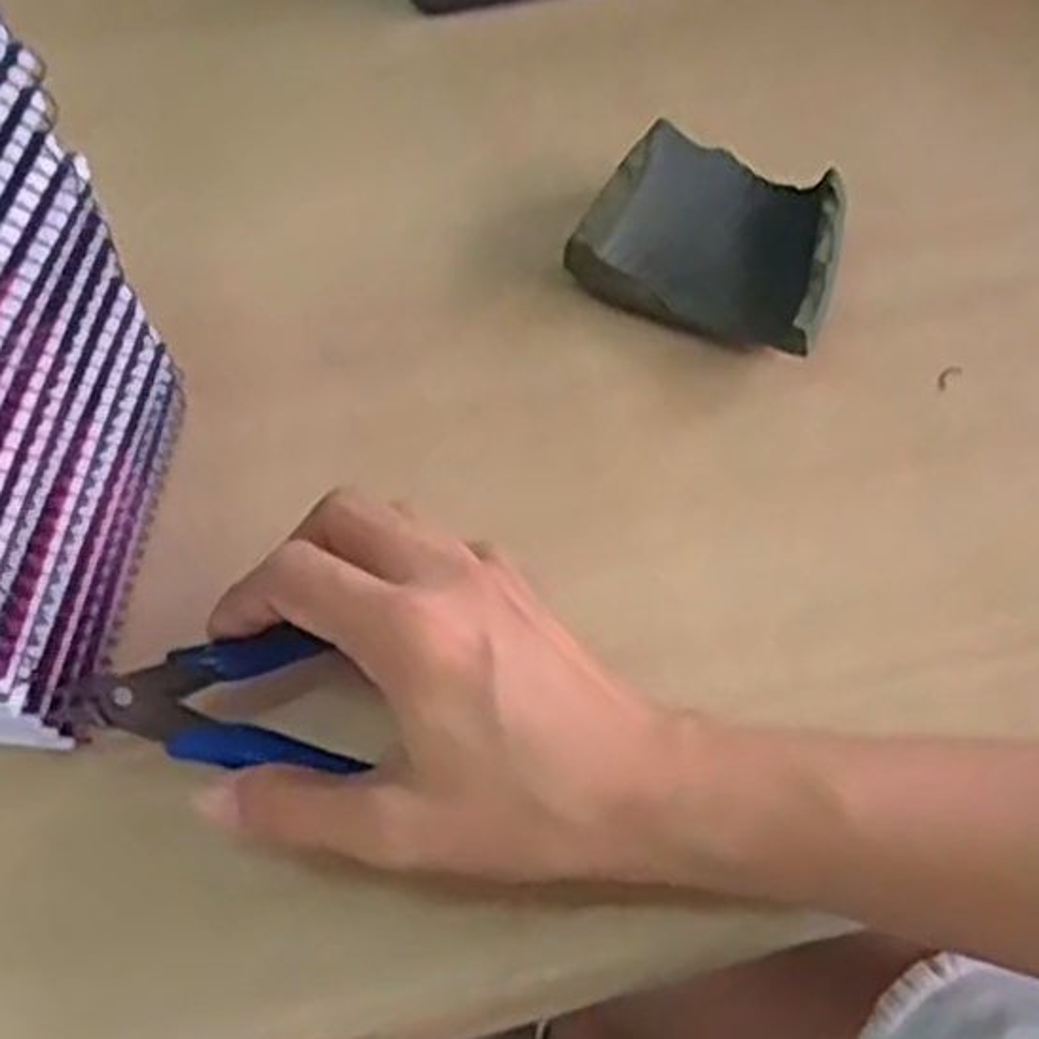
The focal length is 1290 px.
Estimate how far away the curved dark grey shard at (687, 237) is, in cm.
46.1
